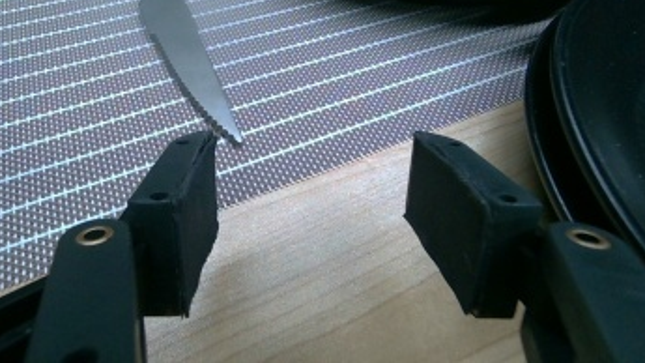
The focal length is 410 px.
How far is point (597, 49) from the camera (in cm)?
13.3
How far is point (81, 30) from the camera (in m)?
0.183
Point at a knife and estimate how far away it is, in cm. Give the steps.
Position in the image: (182, 34)
Endpoints: (154, 42), (195, 24)
Span in the image = √((195 - 154)² + (42 - 24)²) = 45 px
Real span ≈ 2.0 cm
Depth = focal length × real span / span in the image = 410 × 2.0 / 45 = 18.2 cm
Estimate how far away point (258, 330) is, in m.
0.106
